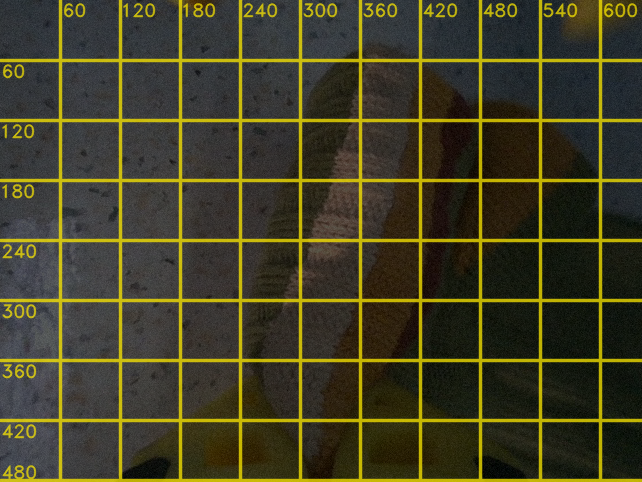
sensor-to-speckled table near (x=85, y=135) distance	117 mm
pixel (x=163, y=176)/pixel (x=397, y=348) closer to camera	pixel (x=397, y=348)
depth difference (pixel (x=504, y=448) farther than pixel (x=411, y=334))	25 mm
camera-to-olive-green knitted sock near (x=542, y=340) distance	117 mm
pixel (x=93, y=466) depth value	97 mm
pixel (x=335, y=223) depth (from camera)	82 mm
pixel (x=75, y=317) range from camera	105 mm
